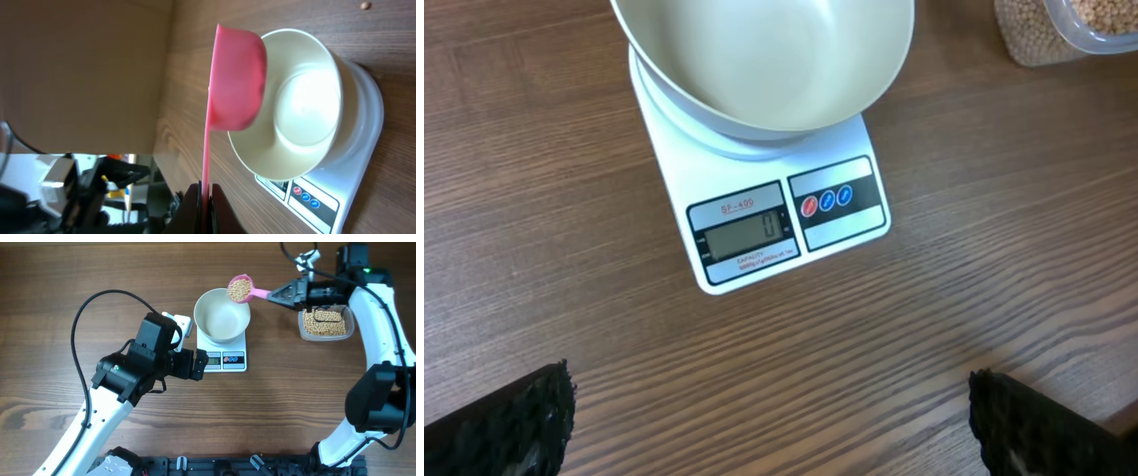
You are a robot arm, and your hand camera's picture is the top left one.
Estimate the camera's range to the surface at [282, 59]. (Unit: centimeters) approximately 27.0 cm
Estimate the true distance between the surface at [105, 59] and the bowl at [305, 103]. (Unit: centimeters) approximately 81.9 cm
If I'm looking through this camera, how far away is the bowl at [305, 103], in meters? approximately 0.268 m
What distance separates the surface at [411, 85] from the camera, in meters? approximately 0.206 m
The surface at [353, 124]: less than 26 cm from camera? yes
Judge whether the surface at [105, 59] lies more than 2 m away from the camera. no
